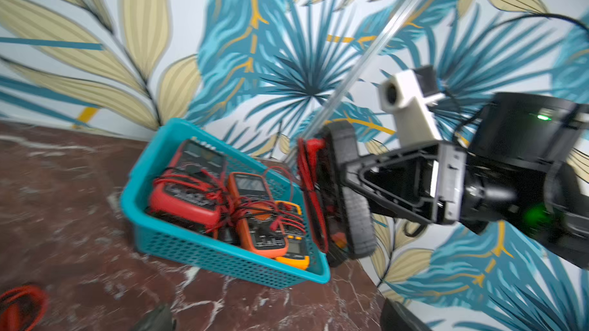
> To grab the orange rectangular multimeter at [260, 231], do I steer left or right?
left
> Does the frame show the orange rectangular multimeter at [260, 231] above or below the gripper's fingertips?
above
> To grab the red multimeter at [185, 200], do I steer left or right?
left
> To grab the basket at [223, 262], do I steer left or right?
left
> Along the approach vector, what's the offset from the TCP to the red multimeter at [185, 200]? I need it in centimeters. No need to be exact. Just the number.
18
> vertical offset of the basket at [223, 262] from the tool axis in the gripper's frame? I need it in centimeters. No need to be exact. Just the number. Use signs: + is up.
-17
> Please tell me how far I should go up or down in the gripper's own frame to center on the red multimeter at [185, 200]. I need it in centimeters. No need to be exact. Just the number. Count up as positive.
-5
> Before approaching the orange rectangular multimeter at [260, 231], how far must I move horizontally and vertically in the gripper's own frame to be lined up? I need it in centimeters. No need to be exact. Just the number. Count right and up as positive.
(-3, -14)
